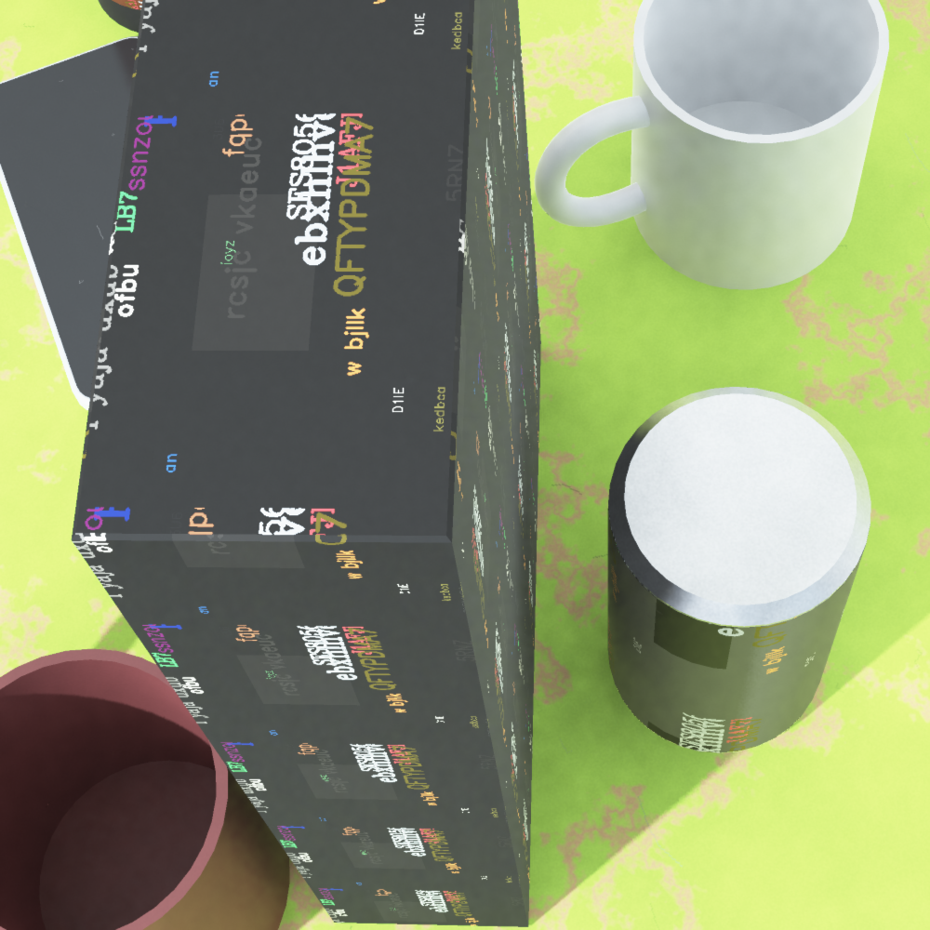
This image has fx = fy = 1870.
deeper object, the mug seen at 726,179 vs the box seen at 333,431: mug
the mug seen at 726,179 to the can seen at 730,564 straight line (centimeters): 16.0
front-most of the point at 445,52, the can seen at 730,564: point at 445,52
